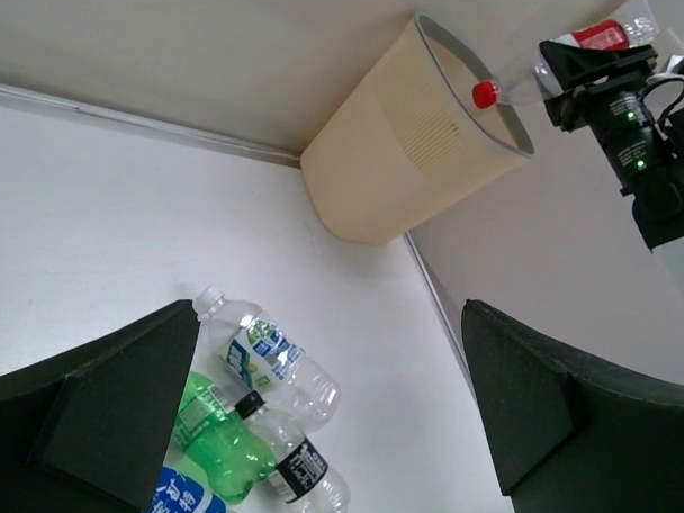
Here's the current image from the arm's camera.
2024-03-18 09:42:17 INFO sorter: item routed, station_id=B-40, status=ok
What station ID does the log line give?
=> B-40
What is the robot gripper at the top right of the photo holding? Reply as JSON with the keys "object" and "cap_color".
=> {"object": "plastic bottle", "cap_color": "red"}
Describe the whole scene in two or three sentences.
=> A group of plastic bottles, including a green one, lies at the lower left, between the dark fingers at the photo's edges. A beige round container stands farther back, and a black robot gripper at the top right holds a red-capped bottle over its opening.
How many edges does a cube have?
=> 12 edges
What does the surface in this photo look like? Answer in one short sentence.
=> It is a plain, smooth white surface.
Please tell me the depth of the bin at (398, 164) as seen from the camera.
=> approx. 63.2 cm
